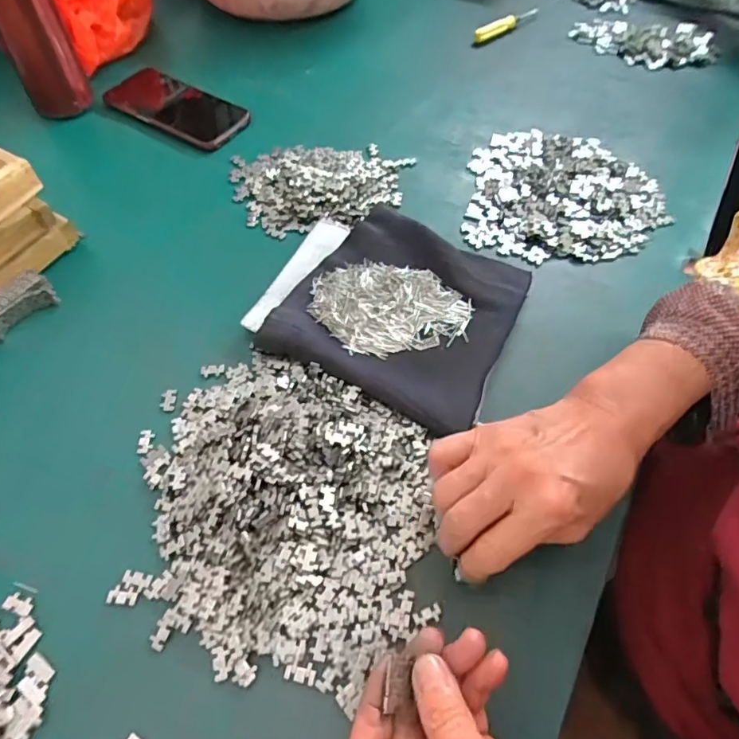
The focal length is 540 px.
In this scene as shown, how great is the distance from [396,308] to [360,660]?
253 mm

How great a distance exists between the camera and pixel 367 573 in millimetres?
341

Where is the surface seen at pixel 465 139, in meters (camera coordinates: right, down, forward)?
(0.104, -0.249, 0.575)

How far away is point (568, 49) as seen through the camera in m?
0.669

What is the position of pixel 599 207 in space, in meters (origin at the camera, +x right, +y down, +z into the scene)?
(0.219, -0.155, 0.511)

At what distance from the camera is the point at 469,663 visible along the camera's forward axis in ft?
0.921

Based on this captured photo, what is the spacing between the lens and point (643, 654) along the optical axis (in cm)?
32.9

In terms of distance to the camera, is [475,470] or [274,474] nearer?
[475,470]

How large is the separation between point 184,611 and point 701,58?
0.803m

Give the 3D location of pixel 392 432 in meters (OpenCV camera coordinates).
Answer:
(0.017, 0.045, 0.388)

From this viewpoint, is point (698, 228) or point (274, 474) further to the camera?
point (698, 228)

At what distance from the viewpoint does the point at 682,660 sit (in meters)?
0.319

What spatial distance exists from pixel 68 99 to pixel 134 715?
594 millimetres

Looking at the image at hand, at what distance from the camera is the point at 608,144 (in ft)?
1.849

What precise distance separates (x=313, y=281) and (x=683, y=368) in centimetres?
27.7

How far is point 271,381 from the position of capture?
0.412 meters

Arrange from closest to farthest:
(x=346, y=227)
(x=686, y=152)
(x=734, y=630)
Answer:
(x=734, y=630) < (x=346, y=227) < (x=686, y=152)

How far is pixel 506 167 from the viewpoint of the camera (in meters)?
0.547

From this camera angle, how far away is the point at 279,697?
308mm

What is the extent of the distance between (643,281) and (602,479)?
0.247 m

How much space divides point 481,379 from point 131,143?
1.472 feet

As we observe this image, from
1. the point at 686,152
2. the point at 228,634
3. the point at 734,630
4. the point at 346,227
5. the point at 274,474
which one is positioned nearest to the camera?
the point at 734,630

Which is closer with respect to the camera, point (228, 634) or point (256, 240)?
point (228, 634)
